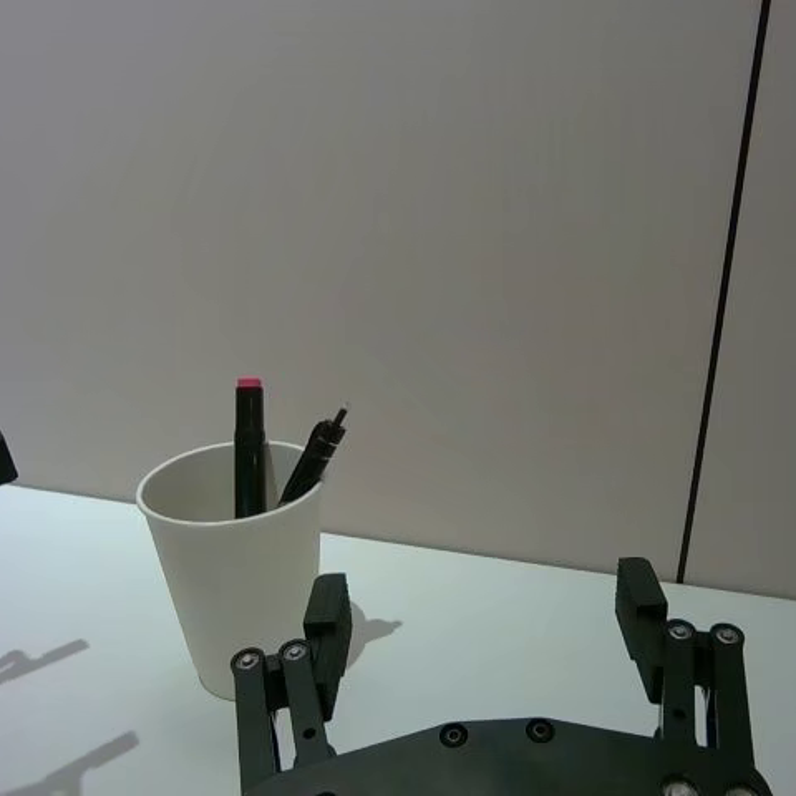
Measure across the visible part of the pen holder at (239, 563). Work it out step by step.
Actual span ≈ 7.3 cm
Edge pixels: (170, 589), (320, 537)
Apparent span = √((320 − 170)² + (589 − 537)²) = 159 px
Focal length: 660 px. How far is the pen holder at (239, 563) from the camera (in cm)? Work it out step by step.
Depth = focal length × actual span / apparent span = 660 × 7.3 / 159 = 30.3 cm
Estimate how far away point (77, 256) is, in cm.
46.4
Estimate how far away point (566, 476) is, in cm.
43.5
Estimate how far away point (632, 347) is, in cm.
39.5
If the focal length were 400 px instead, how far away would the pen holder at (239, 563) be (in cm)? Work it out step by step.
Depth = focal length × actual span / apparent span = 400 × 7.3 / 159 = 18.4 cm
